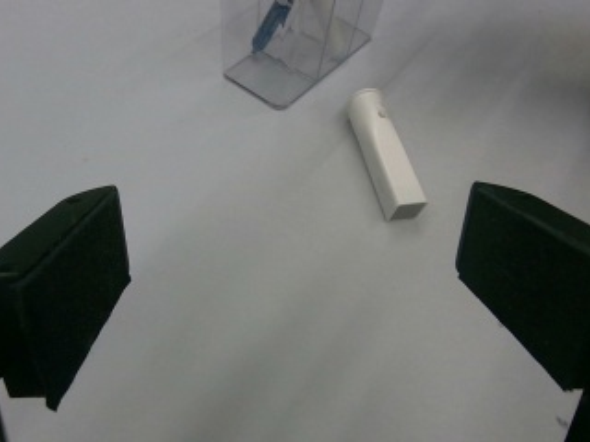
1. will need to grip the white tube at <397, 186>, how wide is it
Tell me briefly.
I'd say 2.4 centimetres.
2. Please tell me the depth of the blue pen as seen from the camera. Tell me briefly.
Maybe 24.5 centimetres.
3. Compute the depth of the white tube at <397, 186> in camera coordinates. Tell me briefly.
Estimated at 22.9 centimetres.
